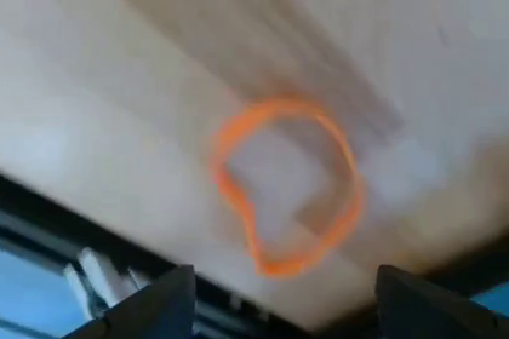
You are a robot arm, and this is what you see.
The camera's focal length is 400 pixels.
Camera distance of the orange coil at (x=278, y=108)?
10.7 cm
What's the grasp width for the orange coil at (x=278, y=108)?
4.1 cm
